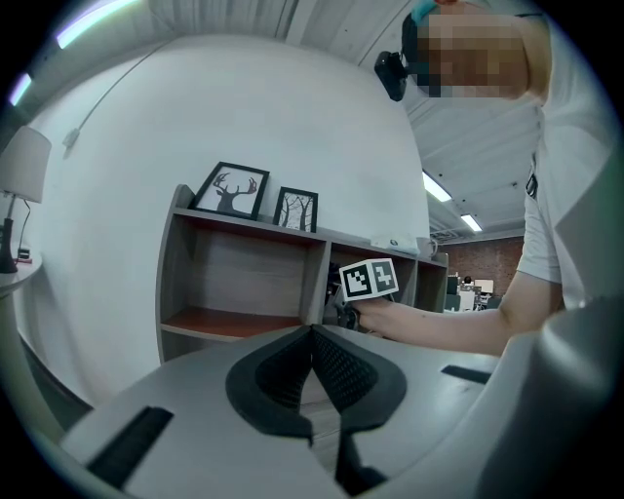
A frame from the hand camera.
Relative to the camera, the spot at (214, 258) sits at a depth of 335 mm.
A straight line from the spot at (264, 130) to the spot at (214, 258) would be 450 mm long.
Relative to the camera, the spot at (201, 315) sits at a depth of 273 mm.
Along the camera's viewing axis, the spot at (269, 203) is 394 mm out.
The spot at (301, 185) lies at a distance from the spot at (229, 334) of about 429 mm.
